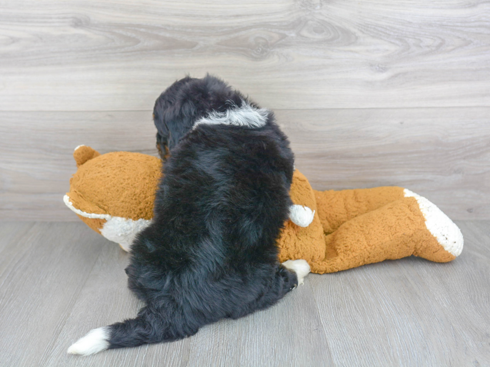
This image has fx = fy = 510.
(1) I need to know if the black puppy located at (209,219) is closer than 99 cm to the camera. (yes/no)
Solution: yes
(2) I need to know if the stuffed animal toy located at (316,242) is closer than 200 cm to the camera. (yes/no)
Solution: yes
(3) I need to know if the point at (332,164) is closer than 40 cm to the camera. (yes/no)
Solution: no
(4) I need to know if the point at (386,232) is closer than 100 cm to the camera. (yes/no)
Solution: yes
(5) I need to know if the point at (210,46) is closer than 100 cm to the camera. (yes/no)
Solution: yes
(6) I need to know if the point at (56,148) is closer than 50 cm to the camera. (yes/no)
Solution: no
